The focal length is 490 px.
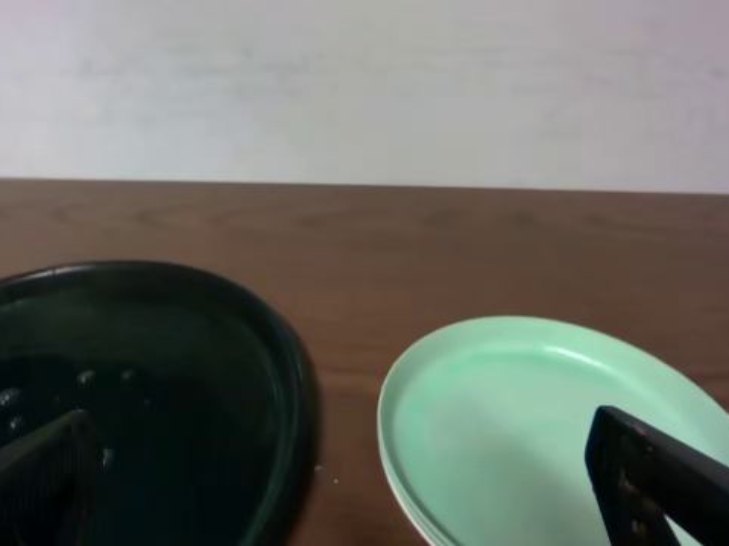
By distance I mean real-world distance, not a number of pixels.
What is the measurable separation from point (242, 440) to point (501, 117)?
43.7 cm

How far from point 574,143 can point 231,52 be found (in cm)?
39.3

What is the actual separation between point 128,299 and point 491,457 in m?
0.301

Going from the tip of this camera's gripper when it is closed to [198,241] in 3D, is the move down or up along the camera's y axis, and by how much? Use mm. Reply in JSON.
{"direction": "up", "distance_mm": 66}

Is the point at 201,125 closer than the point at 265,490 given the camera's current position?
No

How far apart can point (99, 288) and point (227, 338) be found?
13.6cm

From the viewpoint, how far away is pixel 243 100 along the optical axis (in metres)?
0.562

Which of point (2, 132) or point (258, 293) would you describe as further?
point (2, 132)

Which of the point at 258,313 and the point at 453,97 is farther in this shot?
the point at 453,97

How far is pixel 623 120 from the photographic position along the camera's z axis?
539 millimetres

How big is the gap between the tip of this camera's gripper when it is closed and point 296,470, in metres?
0.187

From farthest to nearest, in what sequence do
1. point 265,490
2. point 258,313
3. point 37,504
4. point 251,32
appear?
point 251,32
point 258,313
point 265,490
point 37,504

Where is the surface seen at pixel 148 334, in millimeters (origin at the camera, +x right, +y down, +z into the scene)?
(-163, 46, 361)

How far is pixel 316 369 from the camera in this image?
1.113 ft

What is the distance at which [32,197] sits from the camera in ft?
1.895

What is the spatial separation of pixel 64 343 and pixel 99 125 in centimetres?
35.6

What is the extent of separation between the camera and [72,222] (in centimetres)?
52.3

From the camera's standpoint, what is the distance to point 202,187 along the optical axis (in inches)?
23.59

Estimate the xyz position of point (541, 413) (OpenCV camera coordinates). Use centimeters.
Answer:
(10.4, 8.3, 29.8)

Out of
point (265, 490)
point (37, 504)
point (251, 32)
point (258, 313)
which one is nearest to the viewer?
point (37, 504)

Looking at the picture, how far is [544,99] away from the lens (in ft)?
1.751

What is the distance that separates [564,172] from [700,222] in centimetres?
14.2

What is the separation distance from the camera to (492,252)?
467mm

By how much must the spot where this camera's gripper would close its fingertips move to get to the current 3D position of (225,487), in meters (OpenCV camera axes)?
(-0.068, 0.080, 0.163)

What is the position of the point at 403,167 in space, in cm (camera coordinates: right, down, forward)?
(4.5, -12.5, 58.8)

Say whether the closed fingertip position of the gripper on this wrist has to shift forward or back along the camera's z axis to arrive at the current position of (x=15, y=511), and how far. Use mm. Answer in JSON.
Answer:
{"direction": "back", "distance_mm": 25}

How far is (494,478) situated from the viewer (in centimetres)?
26.2
